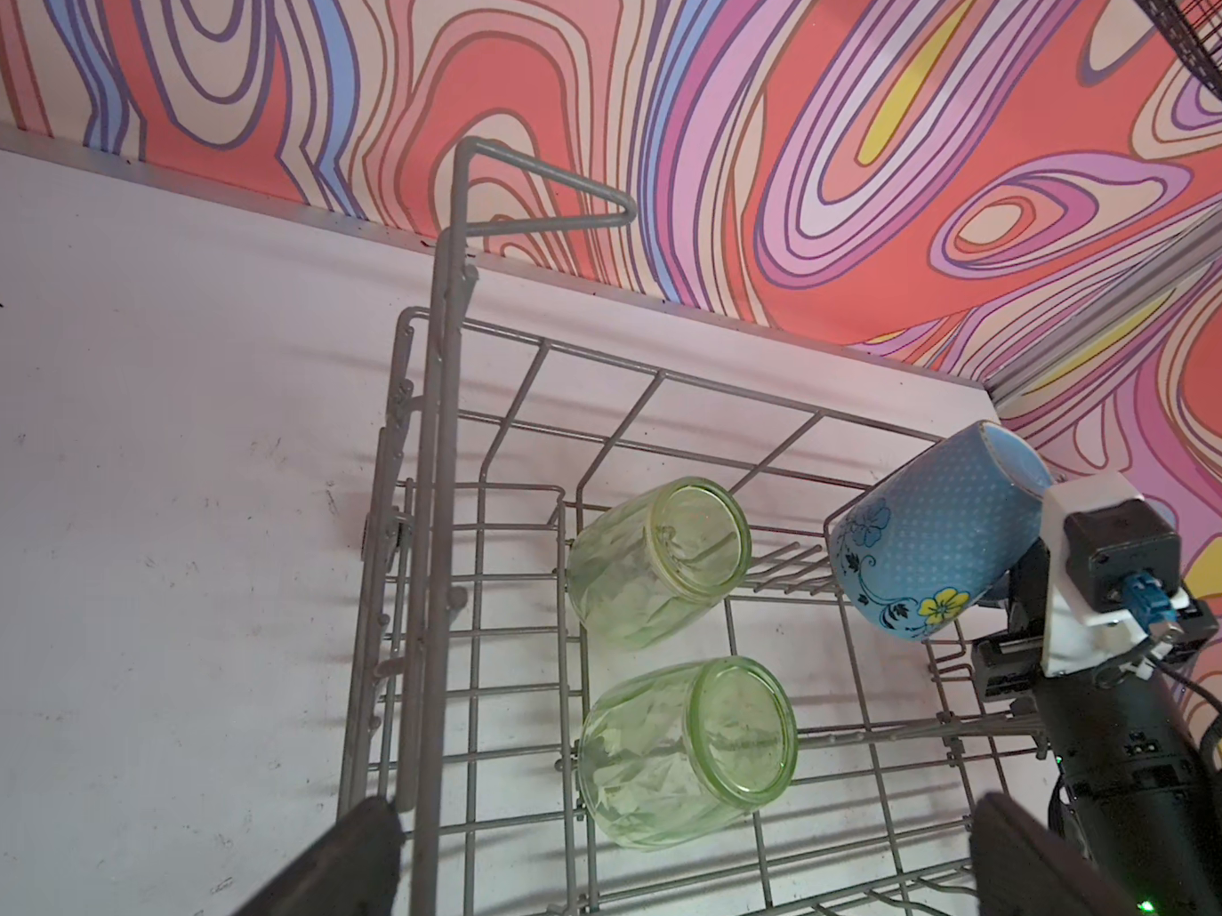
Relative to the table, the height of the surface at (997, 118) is 252 mm.
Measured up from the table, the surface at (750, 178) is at 124 mm.
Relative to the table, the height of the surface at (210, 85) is 51 mm.
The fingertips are 280 mm off the table.
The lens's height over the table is 374 mm.
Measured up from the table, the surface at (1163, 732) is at 233 mm.
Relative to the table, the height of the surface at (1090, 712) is 212 mm.
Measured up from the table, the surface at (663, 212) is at 70 mm.
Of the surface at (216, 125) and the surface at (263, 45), the surface at (263, 45) is higher.
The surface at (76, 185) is 0 mm above the table.
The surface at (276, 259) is 0 mm above the table.
